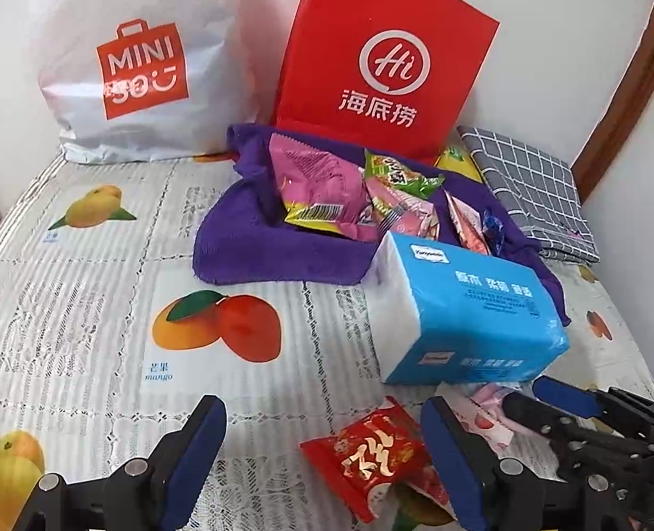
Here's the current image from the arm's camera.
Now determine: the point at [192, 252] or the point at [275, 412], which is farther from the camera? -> the point at [192, 252]
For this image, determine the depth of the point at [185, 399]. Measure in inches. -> 6.2 inches
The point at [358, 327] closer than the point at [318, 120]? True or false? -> true
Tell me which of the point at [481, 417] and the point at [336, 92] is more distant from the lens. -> the point at [336, 92]
